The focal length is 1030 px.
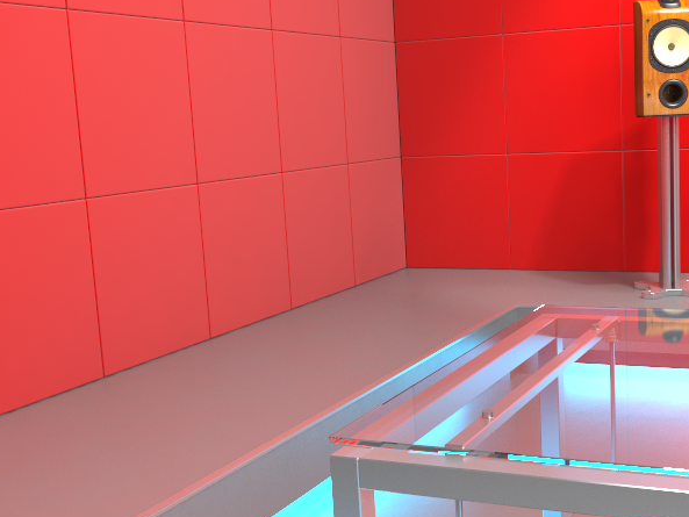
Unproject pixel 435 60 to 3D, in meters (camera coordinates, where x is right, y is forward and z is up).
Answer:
(0.39, 4.46, 0.85)

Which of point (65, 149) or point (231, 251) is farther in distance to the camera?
point (231, 251)

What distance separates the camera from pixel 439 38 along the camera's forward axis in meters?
4.44

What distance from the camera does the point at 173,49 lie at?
3197 millimetres

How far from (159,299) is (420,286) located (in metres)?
1.32

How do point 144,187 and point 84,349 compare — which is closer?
point 84,349

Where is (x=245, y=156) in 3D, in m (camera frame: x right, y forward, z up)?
(-0.33, 3.54, 0.35)

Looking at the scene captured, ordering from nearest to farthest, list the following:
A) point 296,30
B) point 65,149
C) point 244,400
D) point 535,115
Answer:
point 244,400 → point 65,149 → point 296,30 → point 535,115

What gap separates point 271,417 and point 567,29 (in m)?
2.43

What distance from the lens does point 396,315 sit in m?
3.57

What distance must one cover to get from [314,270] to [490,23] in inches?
51.8

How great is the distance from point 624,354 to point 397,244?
3.60m

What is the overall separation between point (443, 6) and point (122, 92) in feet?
6.10

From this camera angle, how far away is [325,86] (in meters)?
4.01

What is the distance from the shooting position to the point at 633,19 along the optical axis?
12.0 ft

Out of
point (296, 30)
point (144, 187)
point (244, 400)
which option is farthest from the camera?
point (296, 30)

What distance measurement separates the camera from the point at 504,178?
4.39 metres

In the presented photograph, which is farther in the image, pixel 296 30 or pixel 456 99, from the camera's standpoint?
pixel 456 99

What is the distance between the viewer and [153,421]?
8.11ft

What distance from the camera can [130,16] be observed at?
303 centimetres

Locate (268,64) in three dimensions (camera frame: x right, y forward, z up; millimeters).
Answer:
(-261, 3659, 678)

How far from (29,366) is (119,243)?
1.51ft

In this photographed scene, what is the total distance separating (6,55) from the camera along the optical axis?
263 cm
